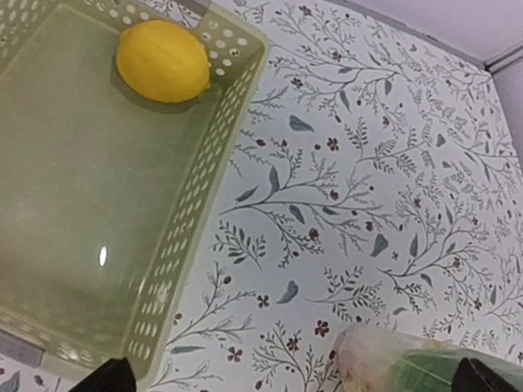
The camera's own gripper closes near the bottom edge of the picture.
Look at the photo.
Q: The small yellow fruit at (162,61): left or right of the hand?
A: Left
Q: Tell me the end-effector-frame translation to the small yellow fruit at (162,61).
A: Left: 10.4 centimeters, up: 4.9 centimeters, forward: 24.3 centimeters
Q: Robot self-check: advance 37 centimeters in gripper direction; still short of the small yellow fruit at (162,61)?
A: No
